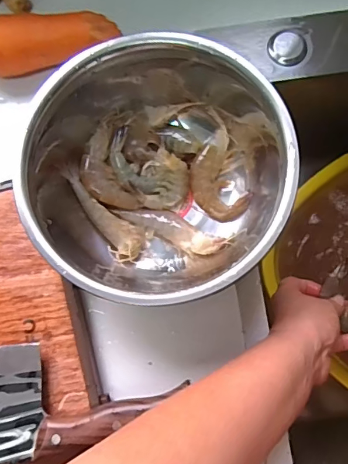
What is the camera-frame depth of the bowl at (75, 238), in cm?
37.6
